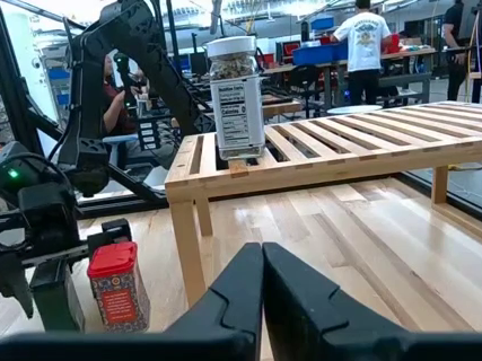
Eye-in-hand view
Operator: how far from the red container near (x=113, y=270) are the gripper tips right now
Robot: 28.9 cm
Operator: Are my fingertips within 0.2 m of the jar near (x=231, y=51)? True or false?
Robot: false
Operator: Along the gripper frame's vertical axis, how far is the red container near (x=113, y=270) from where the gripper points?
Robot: 13.5 cm down
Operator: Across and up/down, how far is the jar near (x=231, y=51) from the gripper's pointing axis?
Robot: 0.7 cm left, then 6.8 cm up
